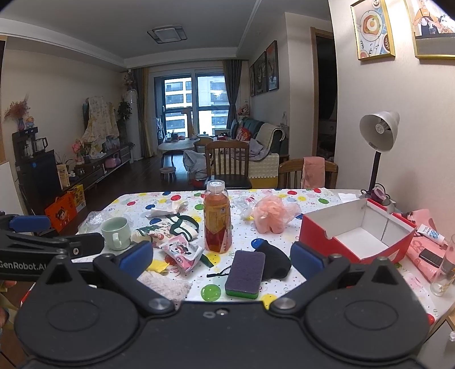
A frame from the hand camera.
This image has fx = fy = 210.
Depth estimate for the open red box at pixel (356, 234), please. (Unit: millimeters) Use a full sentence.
The range from the camera to the open red box at pixel (356, 234) is 554 millimeters.
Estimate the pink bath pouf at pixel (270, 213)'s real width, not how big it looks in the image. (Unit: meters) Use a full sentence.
The pink bath pouf at pixel (270, 213) is approximately 0.111 meters in width.
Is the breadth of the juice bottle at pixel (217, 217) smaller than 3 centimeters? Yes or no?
No
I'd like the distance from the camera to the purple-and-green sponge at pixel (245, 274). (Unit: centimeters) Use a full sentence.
The camera is separated from the purple-and-green sponge at pixel (245, 274) by 40.8 centimeters.
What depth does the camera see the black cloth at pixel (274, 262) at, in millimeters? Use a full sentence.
Seen from the camera, the black cloth at pixel (274, 262) lies at a depth of 453 millimeters.
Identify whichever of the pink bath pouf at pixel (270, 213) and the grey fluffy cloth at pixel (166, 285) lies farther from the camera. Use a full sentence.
In terms of distance to the camera, between the pink bath pouf at pixel (270, 213) and the grey fluffy cloth at pixel (166, 285) the larger belongs to the pink bath pouf.
